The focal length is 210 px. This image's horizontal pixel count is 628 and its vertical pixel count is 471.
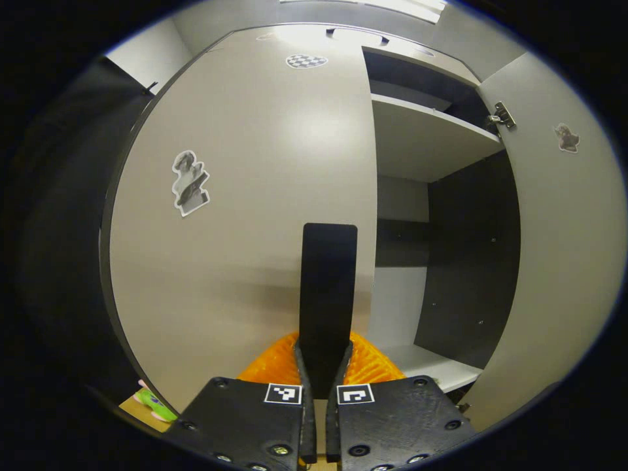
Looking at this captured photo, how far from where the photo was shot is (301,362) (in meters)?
0.091

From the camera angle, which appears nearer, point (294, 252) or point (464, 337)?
point (294, 252)

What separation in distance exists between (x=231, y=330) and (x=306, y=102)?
0.706ft

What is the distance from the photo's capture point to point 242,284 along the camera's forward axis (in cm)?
13.3

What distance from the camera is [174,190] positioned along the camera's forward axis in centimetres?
13.2

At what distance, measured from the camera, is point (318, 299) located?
0.106 m

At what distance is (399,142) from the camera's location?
10.13 inches

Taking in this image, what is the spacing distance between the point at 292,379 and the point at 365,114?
216mm

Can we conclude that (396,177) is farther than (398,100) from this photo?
Yes

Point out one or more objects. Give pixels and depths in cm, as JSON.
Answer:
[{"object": "open shelves", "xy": [426, 137], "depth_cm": 22.9}]

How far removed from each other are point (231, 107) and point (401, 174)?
0.361 metres

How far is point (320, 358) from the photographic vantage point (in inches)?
4.00

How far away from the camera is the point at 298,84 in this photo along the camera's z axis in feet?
0.486

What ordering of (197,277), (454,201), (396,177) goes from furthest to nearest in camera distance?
(396,177), (454,201), (197,277)

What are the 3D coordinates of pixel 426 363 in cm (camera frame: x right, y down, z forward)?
(20.2, 26.7, 27.3)

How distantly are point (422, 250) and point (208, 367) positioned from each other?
0.457 m

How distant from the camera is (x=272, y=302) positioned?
13.3 cm

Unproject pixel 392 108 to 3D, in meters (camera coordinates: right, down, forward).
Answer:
(0.085, -0.161, 0.181)
